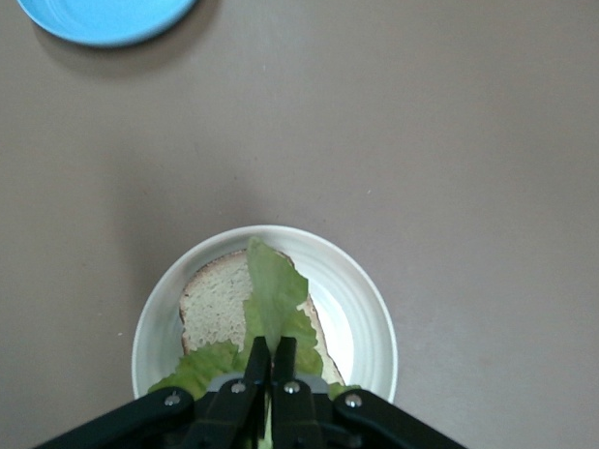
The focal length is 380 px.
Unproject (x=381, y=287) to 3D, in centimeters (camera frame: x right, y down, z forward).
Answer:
(6.8, 5.2, 30.8)

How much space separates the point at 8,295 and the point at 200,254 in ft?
0.581

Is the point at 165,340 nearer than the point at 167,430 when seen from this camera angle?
No

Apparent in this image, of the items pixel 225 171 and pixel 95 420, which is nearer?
pixel 95 420

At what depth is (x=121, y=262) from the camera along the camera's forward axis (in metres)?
0.320

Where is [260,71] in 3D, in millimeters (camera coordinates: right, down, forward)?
(-37, -145, 354)

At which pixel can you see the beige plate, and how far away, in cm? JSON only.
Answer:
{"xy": [372, 321], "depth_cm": 28.6}

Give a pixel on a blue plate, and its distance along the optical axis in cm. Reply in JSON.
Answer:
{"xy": [106, 11], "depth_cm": 36.7}

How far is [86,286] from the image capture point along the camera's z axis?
1.039 feet

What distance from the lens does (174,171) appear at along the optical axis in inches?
13.19

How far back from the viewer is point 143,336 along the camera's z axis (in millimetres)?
282

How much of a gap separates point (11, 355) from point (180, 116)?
0.813 feet

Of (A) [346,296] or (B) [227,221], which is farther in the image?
(B) [227,221]

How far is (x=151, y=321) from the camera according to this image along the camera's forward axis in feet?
0.936

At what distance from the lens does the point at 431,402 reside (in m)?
0.289

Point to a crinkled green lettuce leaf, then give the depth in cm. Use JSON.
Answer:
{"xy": [275, 292], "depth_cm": 15.9}

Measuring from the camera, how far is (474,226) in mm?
315

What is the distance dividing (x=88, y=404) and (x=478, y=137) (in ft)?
1.306

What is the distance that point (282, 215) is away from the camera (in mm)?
323

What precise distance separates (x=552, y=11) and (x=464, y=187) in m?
0.202
